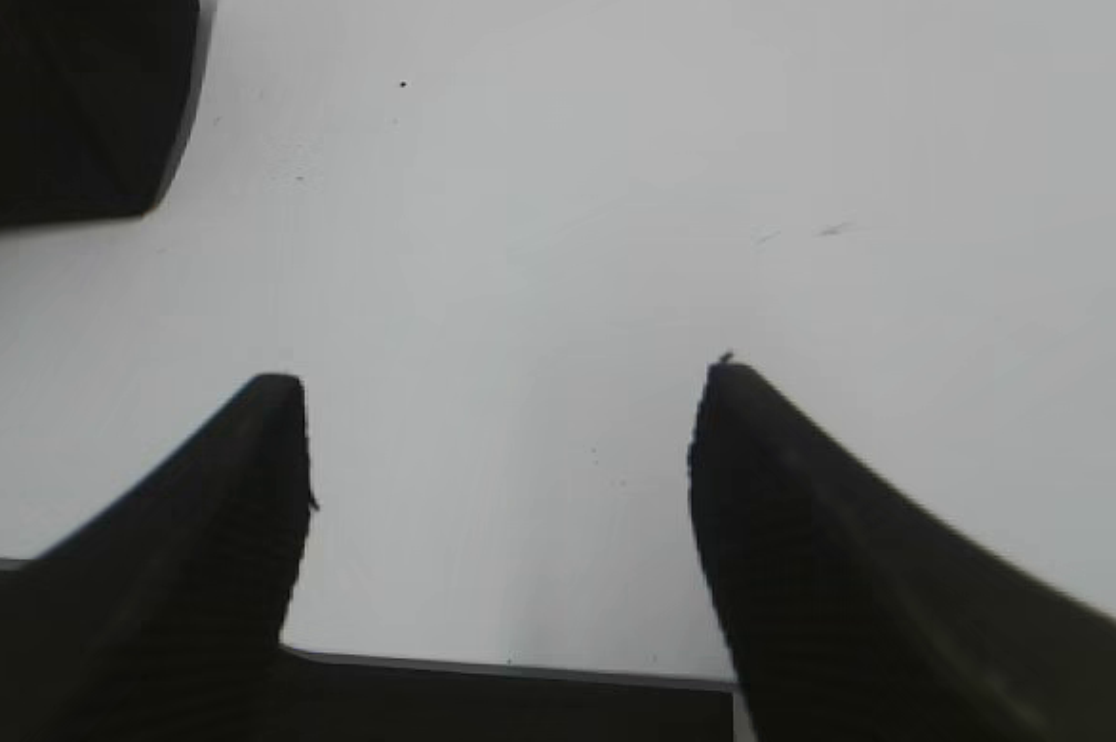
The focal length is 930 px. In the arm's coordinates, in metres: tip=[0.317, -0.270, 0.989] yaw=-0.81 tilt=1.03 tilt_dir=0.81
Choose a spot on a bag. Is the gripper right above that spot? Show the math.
Bag: at (31, 40)
Where the gripper would land: (550, 713)
Offset right in the image ≈ -0.181 m
Offset up in the image ≈ 0.220 m
Image right, in the arm's axes = (cos(yaw), sin(yaw)) = (cos(-0.81), sin(-0.81)) = (0.689, -0.724)
Image up, in the arm's axes = (-sin(yaw), cos(yaw)) = (0.724, 0.689)
Move = offset right × image right + offset up × image up = -0.181 × (0.689, -0.724) + 0.220 × (0.724, 0.689) = (0.035, 0.283) m
New position = tip + move = (0.317, -0.270) + (0.035, 0.283) = (0.352, 0.013) m
Distance to move = √(0.035² + 0.283²) = 0.285 m
Lined up (within 0.02 m)? 0.285 ≥ 0.02, so no
